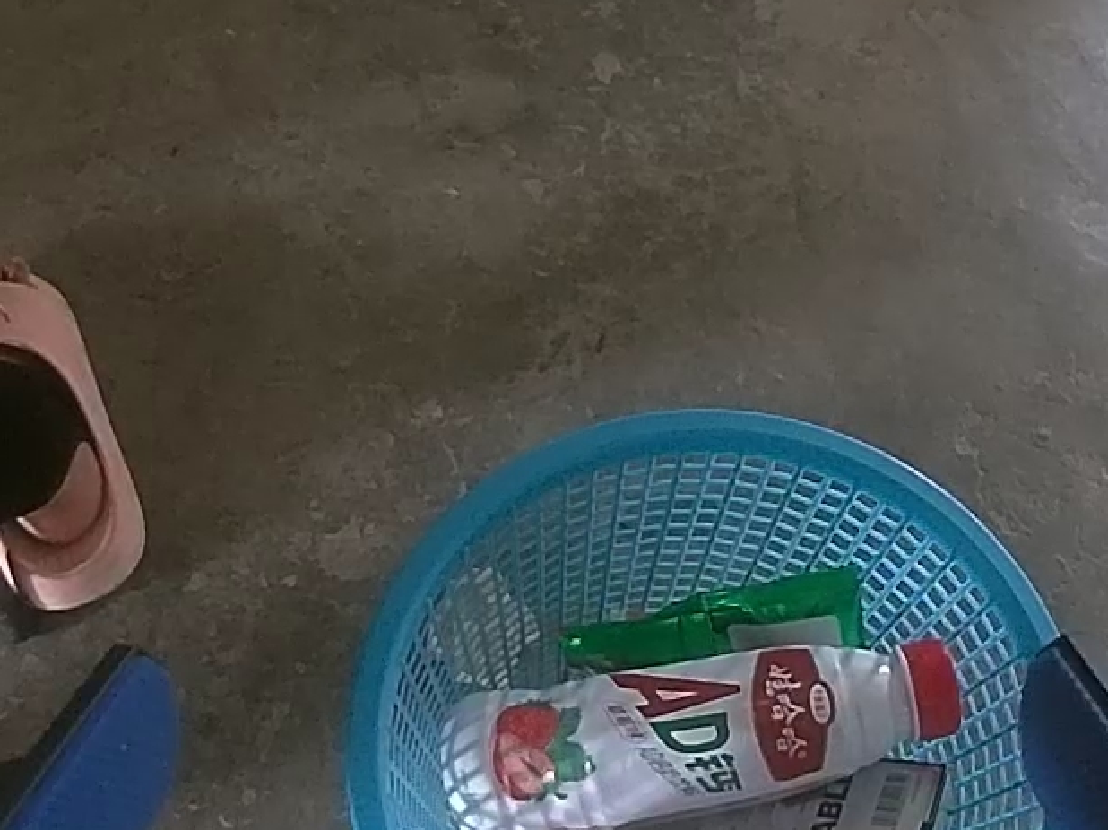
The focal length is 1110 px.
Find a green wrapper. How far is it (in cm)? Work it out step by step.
Position in the image: (725, 617)
Edge pixels: (560, 636), (861, 604)
Apparent span = √((861 - 560)² + (636 - 604)²) = 303 px
Actual span ≈ 12.6 cm
Depth = focal length × actual span / apparent span = 1110 × 12.6 / 303 = 46.2 cm
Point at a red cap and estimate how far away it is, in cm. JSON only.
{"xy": [936, 687], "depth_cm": 37.9}
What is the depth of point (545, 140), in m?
0.777
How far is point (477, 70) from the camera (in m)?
0.813
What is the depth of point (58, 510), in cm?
52.5
